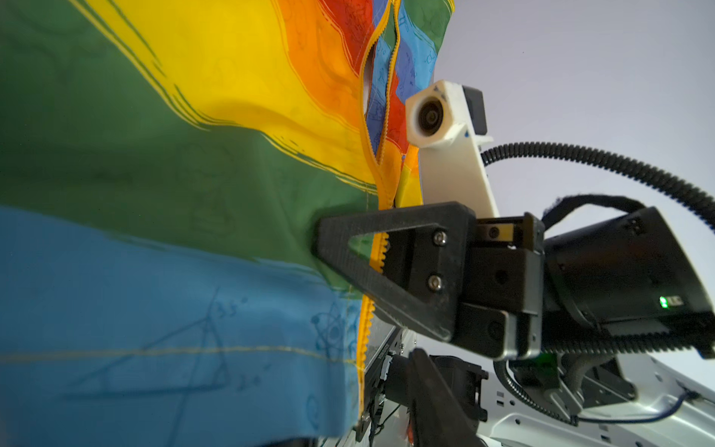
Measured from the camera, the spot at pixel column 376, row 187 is 14.6 centimeters away.
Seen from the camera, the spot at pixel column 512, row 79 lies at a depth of 57.1 centimeters.
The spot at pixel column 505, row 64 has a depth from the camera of 57.4 centimeters.
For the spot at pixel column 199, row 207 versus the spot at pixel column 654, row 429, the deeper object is the spot at pixel column 654, row 429.
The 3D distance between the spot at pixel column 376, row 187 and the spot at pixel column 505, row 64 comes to 62.9 centimeters.
